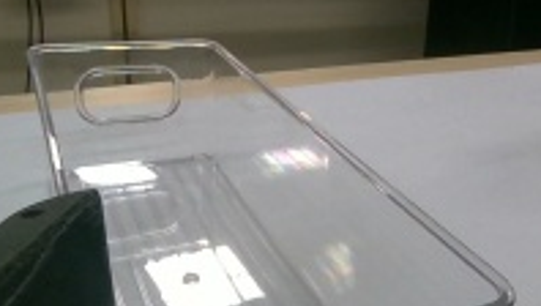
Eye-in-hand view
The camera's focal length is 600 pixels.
Q: is the surface at (277,99) more distant from the lens than the surface at (520,195)
Reply YES or NO.
A: NO.
Q: What's the length of the vector from the surface at (31,178) to the surface at (422,304)?
A: 10.0 inches.
Q: Where along the depth axis is the surface at (321,198), counting from the camera?
A: 9.3 inches.
Q: Which of the surface at (31,178) and the surface at (422,304) is the camera farther from?
A: The surface at (31,178).
Q: For the log: distance between the surface at (419,83) and the surface at (520,195)?
A: 8.4 inches.
Q: how far away is the surface at (277,99) from the surface at (321,198)
A: 2.1 inches.
Q: Which sits further from the lens, the surface at (419,83) or the surface at (490,39)?
A: The surface at (490,39).
